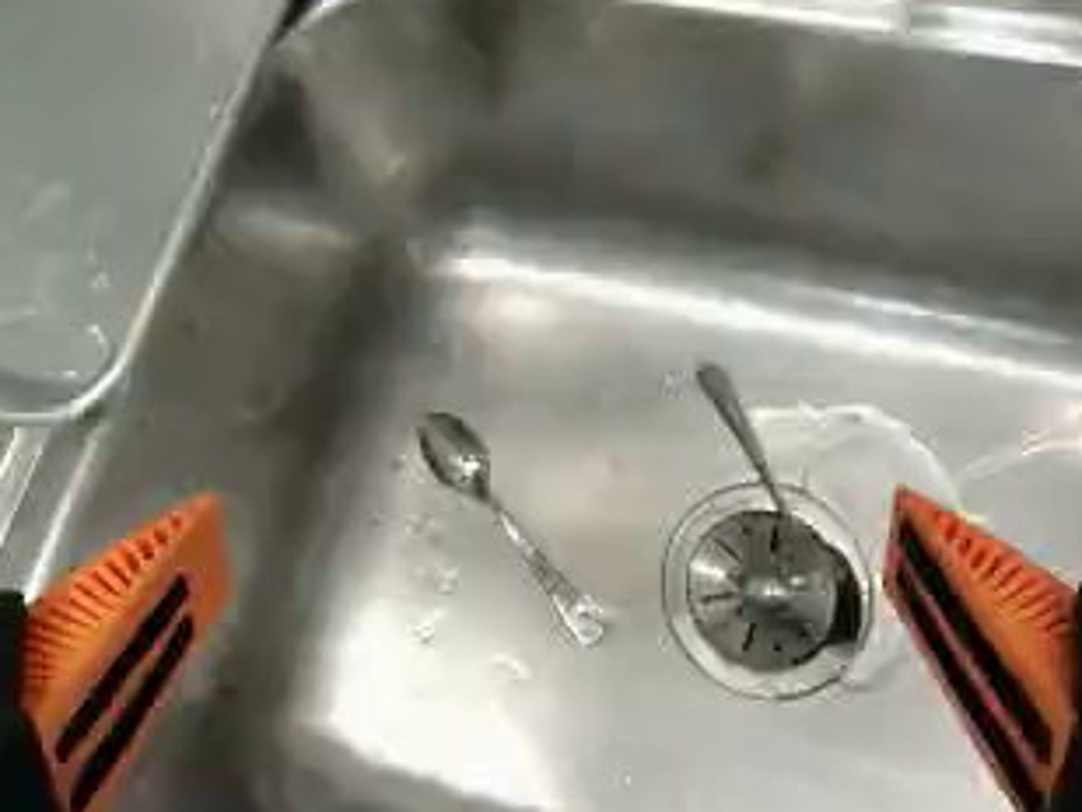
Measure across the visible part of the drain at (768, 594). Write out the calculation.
Actual span ~ 10.3 cm
Opposite edges: (768, 502), (768, 698)
Span in pixels = 698 - 502 = 196 px
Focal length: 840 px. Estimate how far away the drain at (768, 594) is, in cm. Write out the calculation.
Distance = focal length * actual span / span in pixels = 840 * 10.3 / 196 = 44.1 cm
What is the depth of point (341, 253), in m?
0.42
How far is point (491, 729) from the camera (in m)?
0.44
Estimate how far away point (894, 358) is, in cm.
48.0
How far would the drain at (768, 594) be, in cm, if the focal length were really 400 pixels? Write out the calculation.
Distance = focal length * actual span / span in pixels = 400 * 10.3 / 196 = 21.0 cm
